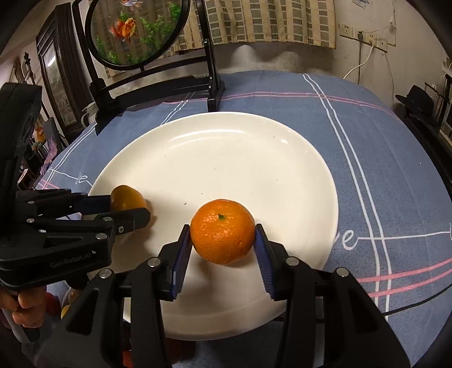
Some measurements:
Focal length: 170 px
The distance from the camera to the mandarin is 10 centimetres.
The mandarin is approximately 4 centimetres in width.
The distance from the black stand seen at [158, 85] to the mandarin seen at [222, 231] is 40 centimetres.
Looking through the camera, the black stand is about 35 centimetres away.
